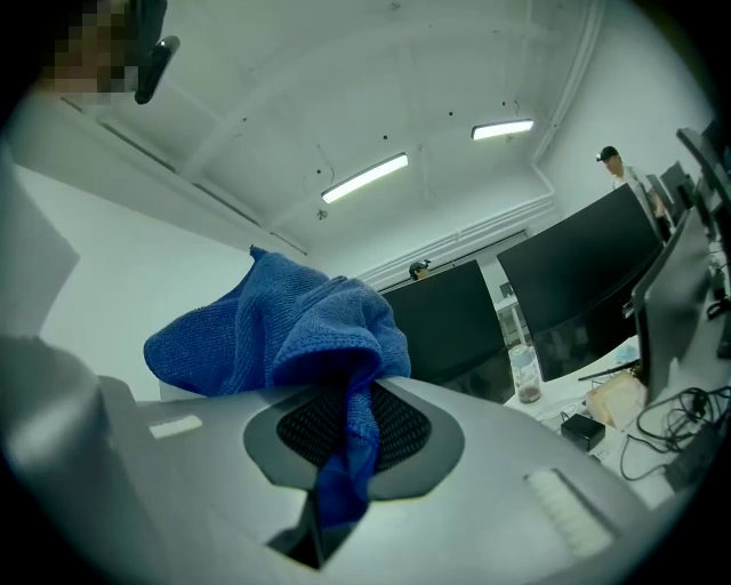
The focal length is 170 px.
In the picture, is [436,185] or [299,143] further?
[436,185]

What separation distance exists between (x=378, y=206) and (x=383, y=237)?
0.619 metres

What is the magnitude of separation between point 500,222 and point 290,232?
3822 millimetres

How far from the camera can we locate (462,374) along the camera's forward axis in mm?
330

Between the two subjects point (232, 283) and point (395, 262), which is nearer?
point (232, 283)

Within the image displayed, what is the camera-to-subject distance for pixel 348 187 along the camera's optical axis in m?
1.982

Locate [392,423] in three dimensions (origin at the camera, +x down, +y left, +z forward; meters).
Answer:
(0.066, -0.013, 0.071)

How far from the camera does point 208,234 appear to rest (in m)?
1.717

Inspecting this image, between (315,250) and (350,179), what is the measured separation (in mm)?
2021

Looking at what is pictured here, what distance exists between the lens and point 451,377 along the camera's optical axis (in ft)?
1.106

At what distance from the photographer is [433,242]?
8.530 ft

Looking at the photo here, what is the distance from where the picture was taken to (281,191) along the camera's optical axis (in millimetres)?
2321

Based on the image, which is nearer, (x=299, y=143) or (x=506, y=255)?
(x=506, y=255)

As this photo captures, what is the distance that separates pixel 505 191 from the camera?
2414 mm

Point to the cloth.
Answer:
(291, 337)

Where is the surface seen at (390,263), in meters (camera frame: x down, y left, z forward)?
(-0.414, -0.428, 2.870)

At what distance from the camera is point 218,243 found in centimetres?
160.9

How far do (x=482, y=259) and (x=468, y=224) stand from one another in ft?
2.760
